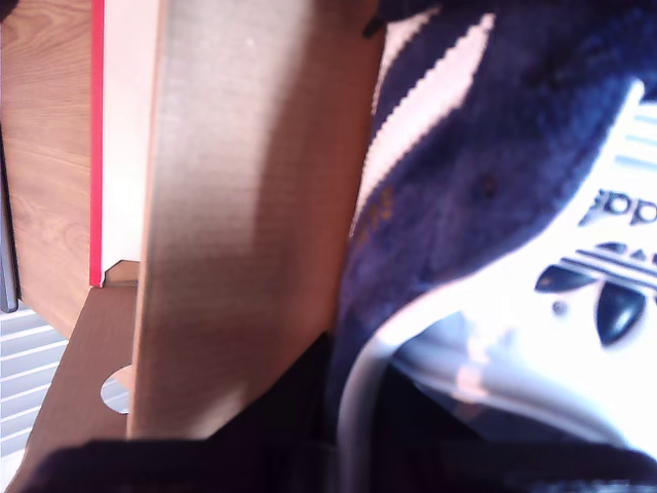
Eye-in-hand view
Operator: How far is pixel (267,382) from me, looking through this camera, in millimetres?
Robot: Close to 138 millimetres.
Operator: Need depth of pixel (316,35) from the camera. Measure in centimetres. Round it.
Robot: 11 centimetres.
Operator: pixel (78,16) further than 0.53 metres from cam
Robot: No
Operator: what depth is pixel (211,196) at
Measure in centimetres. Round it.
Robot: Roughly 10 centimetres.
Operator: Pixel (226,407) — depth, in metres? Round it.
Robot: It's roughly 0.13 metres from the lens.
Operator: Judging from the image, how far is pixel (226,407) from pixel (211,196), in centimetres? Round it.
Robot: ~6 centimetres
